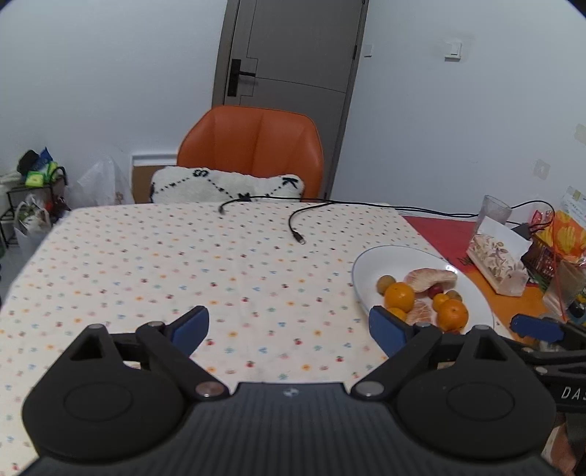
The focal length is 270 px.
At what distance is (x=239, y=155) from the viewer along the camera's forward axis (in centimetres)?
87.6

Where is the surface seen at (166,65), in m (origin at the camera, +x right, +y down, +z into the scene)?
(-0.726, -1.044, 1.215)

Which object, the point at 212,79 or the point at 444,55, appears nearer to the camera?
the point at 444,55

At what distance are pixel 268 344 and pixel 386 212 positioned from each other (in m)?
0.458

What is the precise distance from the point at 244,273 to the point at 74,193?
1497mm

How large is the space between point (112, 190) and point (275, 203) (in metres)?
1.198

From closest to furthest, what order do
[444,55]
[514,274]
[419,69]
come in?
[514,274]
[444,55]
[419,69]

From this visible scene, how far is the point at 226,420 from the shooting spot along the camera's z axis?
0.158 feet

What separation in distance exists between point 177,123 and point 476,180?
1591 mm

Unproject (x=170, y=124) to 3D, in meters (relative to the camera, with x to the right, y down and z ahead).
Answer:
(-0.725, -0.727, 1.425)

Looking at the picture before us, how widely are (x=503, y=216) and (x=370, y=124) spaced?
1208 mm

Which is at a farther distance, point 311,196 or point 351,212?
point 311,196

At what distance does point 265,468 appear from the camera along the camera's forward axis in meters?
0.036

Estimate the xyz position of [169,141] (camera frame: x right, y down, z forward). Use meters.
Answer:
(-0.748, -0.637, 1.475)

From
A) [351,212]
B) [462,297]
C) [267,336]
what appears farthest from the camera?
[351,212]

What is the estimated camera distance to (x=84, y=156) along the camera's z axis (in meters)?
1.310

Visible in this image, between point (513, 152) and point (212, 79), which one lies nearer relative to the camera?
point (513, 152)

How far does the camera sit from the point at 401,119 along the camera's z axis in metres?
1.204

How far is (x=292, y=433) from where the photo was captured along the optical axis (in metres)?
0.045

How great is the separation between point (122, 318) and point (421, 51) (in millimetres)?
1493

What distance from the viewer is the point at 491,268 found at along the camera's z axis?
415mm

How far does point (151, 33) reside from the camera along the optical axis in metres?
1.065

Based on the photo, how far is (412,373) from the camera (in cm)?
6.8
